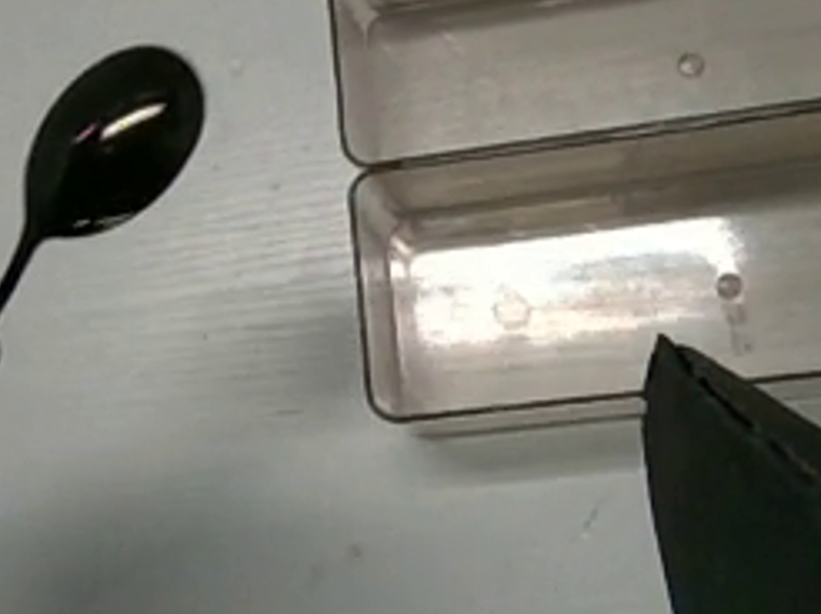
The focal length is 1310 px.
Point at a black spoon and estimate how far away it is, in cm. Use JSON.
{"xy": [118, 135], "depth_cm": 30.1}
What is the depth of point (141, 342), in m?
0.47
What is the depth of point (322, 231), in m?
0.46
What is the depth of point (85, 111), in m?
0.30
